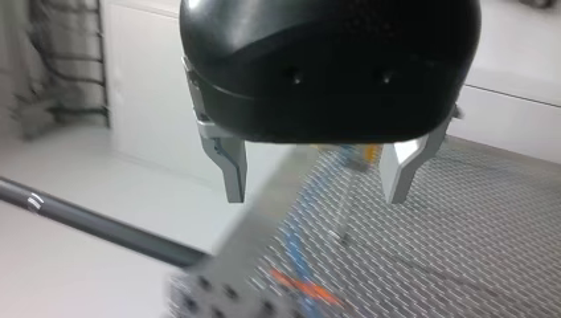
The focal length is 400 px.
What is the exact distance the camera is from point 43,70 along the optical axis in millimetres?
1941

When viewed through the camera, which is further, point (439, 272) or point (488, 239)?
point (488, 239)

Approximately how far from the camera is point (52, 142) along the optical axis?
6.385 ft

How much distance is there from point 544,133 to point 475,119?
20.8 cm

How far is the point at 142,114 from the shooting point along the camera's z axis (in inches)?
69.81

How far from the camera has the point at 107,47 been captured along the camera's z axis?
5.487ft

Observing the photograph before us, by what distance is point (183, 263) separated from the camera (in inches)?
19.49

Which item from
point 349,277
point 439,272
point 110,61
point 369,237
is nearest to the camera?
point 349,277

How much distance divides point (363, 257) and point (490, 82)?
1.10m

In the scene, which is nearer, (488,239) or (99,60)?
(488,239)

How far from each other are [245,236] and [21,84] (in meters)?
1.82

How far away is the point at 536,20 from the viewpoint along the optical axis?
1.30 metres

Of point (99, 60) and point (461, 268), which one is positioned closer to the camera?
point (461, 268)

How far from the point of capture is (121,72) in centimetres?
170.8

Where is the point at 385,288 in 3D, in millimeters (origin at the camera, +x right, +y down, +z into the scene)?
(115, 134, 463)

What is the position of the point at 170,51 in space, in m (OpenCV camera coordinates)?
(-0.455, -0.476, 1.594)

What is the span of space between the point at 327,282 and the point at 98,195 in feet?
4.75

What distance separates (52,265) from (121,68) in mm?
837

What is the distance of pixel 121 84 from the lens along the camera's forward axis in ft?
5.69

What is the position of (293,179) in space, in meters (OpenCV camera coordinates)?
(0.013, 0.013, 0.645)

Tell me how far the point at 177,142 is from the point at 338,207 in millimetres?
1318

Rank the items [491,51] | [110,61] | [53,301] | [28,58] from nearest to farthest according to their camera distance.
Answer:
[53,301]
[491,51]
[110,61]
[28,58]

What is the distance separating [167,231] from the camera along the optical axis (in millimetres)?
1536
